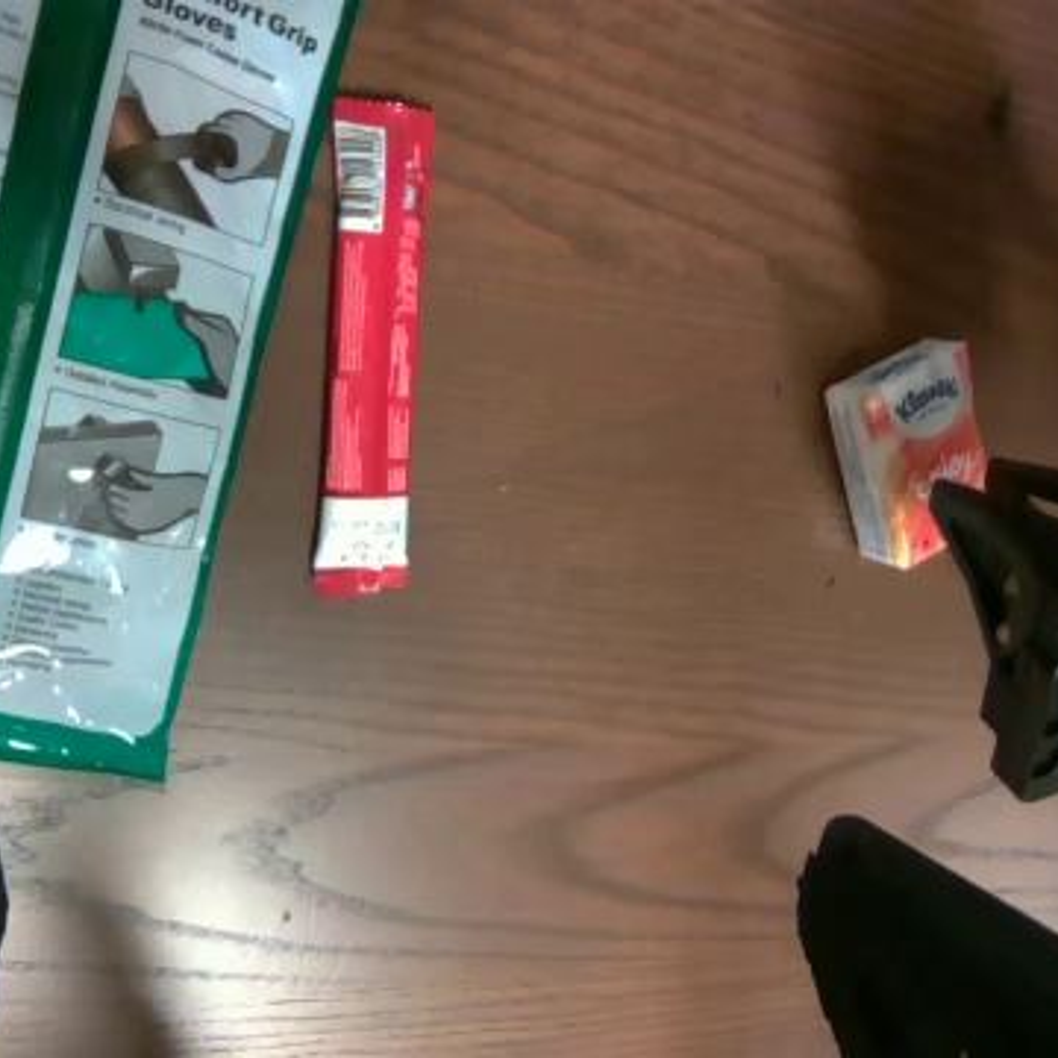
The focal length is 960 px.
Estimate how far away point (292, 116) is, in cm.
28.1
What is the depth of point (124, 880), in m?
0.326
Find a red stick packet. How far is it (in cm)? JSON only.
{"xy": [383, 127], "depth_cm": 29.3}
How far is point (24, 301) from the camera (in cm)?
26.4
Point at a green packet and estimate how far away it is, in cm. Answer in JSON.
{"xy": [39, 221], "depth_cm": 26.1}
